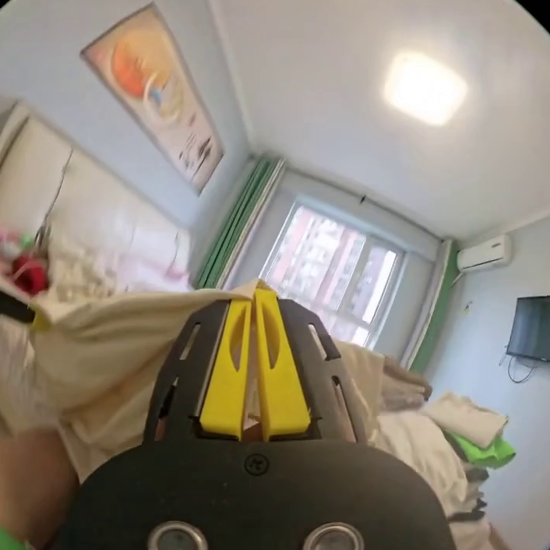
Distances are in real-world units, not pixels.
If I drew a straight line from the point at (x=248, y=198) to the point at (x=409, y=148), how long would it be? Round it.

7 ft

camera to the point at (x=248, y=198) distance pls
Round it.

10 ft

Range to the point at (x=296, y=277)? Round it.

11 ft

